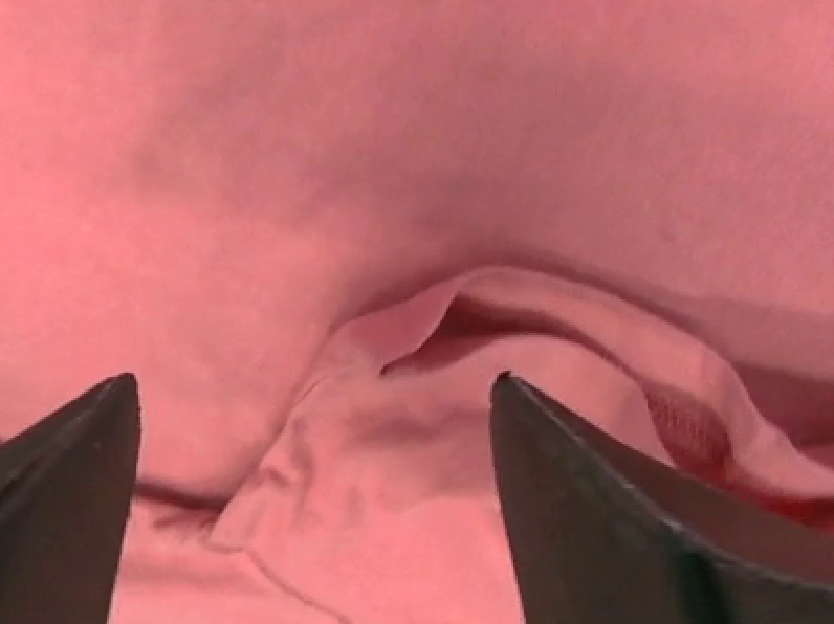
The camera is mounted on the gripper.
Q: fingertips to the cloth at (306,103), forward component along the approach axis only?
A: About 5.6 centimeters
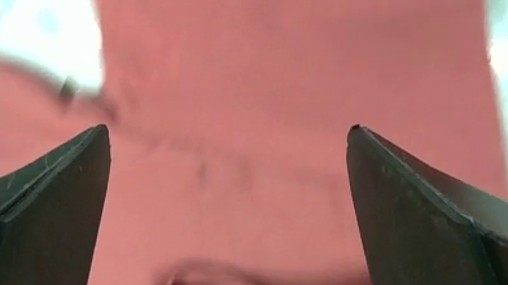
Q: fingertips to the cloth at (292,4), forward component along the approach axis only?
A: About 10.0 centimeters
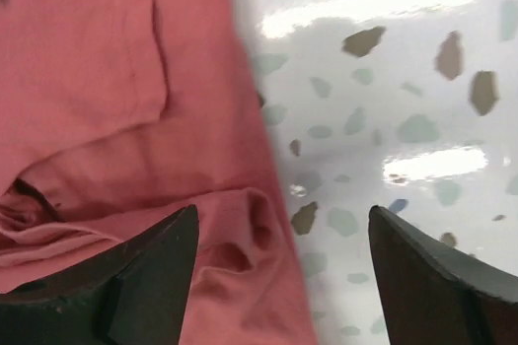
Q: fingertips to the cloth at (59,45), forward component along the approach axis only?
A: About 8.1 centimeters
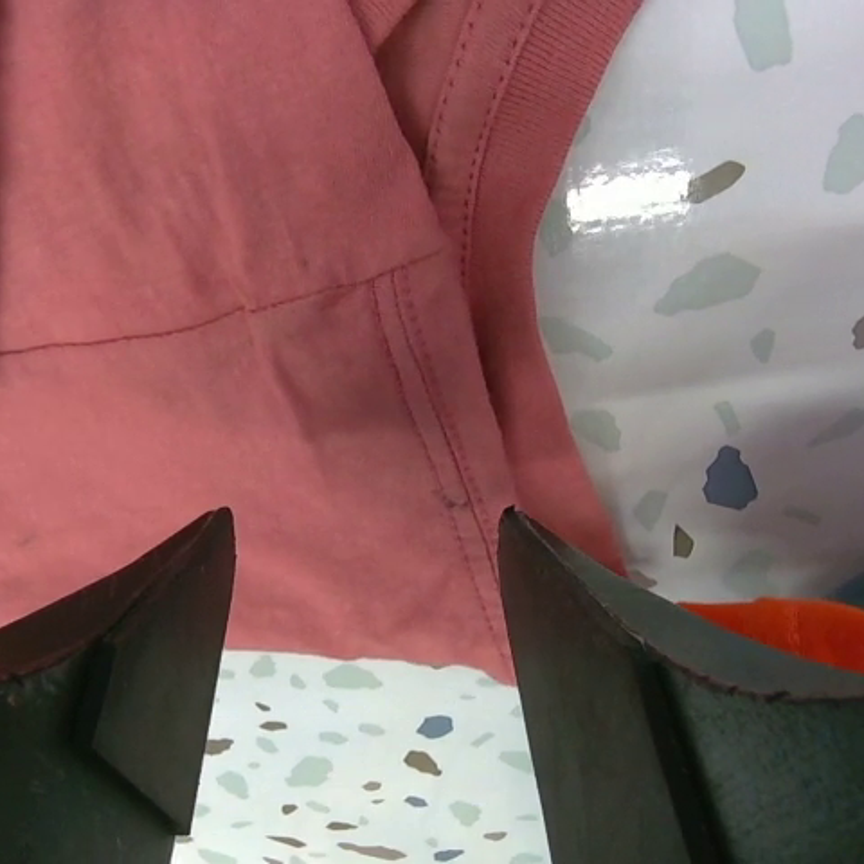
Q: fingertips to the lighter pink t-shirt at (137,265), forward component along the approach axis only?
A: About 4.2 centimeters
